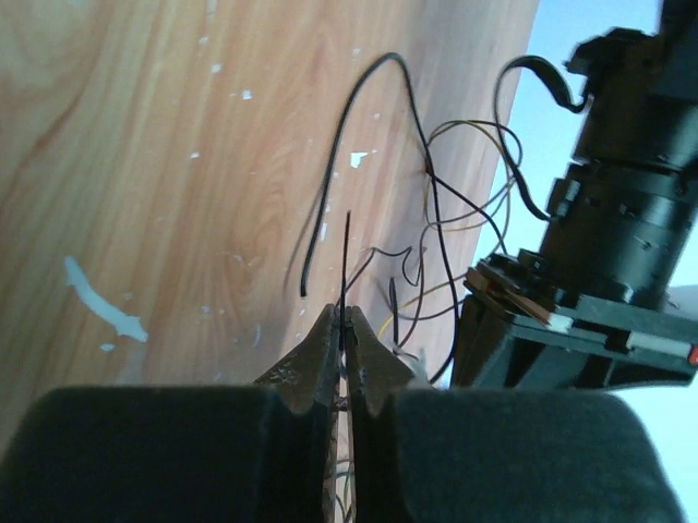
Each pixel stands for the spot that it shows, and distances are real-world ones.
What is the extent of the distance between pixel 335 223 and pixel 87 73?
0.129m

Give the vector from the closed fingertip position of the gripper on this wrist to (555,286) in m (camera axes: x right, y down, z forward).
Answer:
(0.096, -0.008, 0.031)

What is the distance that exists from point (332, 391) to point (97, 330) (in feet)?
0.209

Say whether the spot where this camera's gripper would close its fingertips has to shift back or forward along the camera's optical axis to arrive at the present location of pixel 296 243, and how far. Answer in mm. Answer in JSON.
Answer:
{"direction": "forward", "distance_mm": 28}

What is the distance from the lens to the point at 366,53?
0.636ft

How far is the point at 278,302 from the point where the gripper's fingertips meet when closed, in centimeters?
3.4

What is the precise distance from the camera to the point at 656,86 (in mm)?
165

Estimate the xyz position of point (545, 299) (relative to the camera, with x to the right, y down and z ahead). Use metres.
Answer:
(0.082, 0.016, 0.172)

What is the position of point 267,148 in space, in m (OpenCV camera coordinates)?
(-0.027, -0.038, 0.146)

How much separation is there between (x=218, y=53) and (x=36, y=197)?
62 mm

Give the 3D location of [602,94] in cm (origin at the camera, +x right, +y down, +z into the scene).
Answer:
(11.5, -7.4, 18.7)

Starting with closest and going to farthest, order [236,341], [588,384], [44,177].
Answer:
[44,177], [236,341], [588,384]

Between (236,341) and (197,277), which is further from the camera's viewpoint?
(236,341)

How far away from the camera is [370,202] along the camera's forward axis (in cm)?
23.8

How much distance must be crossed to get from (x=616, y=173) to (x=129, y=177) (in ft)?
0.609

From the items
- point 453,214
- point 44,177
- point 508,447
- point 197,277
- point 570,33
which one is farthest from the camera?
point 570,33

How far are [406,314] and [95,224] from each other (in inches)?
11.64

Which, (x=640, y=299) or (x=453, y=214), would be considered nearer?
(x=640, y=299)

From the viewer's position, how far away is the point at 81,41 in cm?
8.5

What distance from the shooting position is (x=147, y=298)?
0.115 m

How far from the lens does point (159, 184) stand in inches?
4.31

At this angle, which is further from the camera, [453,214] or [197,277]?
[453,214]

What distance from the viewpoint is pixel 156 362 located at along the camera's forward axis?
4.83 inches

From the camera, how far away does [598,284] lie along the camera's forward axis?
0.604 feet

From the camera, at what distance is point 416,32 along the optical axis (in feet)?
0.788

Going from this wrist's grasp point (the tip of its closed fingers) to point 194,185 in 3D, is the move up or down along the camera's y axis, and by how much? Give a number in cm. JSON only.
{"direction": "up", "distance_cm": 4.0}

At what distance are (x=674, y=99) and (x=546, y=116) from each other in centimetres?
54.2
